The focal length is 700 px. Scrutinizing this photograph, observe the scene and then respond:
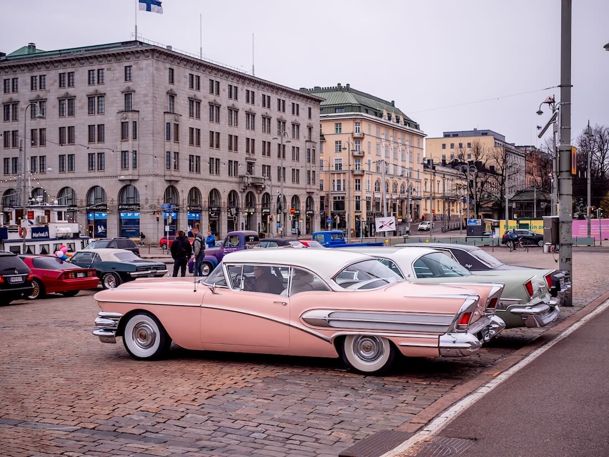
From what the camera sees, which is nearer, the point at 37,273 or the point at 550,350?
the point at 550,350

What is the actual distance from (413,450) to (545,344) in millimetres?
6043

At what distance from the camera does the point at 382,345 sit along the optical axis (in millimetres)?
8367

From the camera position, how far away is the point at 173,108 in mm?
70125

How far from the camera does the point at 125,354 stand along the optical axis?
33.5ft

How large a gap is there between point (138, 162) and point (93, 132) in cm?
702

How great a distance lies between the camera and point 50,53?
76000 mm

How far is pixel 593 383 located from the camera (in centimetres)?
794

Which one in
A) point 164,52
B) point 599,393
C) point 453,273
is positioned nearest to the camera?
point 599,393

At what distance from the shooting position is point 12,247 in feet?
91.1

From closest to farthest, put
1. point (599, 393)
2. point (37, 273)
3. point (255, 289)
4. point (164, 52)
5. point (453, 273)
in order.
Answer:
point (599, 393), point (255, 289), point (453, 273), point (37, 273), point (164, 52)

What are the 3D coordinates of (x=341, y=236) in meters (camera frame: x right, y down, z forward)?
(1.88, 0.42, 35.06)

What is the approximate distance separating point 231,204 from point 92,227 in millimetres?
15699

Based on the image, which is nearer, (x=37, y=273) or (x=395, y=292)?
(x=395, y=292)

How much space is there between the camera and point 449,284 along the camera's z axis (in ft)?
33.4

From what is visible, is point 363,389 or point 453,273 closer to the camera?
point 363,389

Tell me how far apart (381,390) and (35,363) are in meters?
4.90

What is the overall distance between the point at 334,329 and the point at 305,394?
108 centimetres

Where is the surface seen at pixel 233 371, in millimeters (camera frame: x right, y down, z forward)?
(-893, 1815, 8820)

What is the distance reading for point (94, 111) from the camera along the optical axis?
233 feet

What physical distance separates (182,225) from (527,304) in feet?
202

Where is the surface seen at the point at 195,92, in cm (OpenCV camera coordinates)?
(-1138, -1425, 7294)

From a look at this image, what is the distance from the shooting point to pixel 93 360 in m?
9.79
